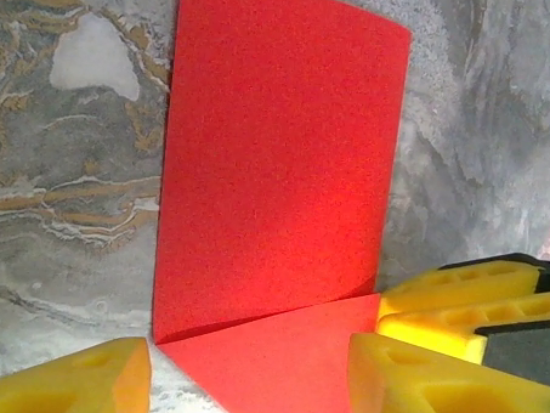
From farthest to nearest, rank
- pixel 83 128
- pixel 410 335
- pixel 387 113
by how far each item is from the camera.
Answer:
pixel 387 113 > pixel 410 335 > pixel 83 128

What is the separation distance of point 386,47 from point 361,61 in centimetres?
1.7

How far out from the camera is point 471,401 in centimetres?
7.4

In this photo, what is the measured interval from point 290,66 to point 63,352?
10.2cm

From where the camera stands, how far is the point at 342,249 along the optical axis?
180 millimetres

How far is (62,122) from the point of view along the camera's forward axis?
0.100 meters

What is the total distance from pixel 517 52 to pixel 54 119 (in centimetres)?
26.9

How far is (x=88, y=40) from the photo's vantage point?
0.101 meters

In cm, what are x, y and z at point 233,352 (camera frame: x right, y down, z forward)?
(-1.3, 4.5, 14.8)

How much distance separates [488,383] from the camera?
0.073 m

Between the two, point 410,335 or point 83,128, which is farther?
point 410,335

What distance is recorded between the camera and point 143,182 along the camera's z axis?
4.62 inches

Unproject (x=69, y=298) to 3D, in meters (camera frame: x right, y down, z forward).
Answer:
(-0.048, 0.021, 0.108)

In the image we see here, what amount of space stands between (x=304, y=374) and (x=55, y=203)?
0.363 feet

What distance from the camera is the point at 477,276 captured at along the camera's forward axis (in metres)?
0.201

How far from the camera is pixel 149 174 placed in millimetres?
118

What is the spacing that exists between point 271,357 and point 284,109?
0.266ft

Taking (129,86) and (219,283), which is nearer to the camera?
(129,86)

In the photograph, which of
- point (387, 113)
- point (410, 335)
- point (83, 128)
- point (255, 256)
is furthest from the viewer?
point (387, 113)

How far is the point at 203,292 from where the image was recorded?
0.447ft

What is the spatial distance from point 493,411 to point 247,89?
9.9 cm

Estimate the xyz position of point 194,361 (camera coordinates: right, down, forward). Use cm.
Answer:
(-2.3, 4.4, 13.8)

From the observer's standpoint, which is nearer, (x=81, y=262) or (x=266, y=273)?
(x=81, y=262)
